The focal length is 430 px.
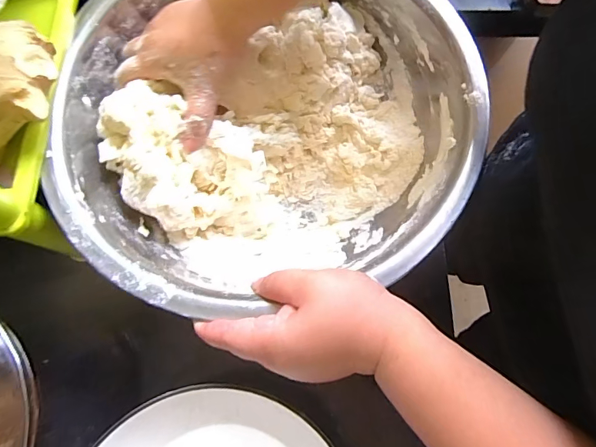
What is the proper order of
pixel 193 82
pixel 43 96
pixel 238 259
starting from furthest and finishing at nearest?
pixel 238 259 > pixel 193 82 > pixel 43 96

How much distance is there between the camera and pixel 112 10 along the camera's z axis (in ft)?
1.21

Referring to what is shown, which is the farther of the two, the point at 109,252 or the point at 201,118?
the point at 201,118

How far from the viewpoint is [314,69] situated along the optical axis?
383 mm

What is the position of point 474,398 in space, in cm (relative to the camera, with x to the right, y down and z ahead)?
(9.6, 9.4, 23.8)

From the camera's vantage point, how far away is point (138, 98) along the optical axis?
35.1 centimetres

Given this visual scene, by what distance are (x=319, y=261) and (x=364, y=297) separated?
114 mm

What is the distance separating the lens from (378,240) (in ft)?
1.23

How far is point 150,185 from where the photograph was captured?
0.35 m

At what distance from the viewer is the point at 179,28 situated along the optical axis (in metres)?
0.33

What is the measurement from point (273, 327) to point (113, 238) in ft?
0.45

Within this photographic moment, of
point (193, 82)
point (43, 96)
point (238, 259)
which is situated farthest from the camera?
point (238, 259)

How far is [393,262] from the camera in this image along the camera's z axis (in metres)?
0.30

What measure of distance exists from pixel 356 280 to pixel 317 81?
0.20m

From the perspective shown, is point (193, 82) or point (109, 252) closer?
point (109, 252)

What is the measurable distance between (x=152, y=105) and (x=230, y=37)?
0.08 m

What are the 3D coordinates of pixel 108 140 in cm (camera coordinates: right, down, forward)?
(-15.3, -6.9, 35.8)

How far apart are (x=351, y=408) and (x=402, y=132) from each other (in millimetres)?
251

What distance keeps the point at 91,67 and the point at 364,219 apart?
0.890ft

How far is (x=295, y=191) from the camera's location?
1.370 feet

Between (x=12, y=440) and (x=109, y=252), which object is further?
(x=12, y=440)

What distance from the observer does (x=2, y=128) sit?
30.5cm

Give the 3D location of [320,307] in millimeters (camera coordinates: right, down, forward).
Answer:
(14, 49, 263)
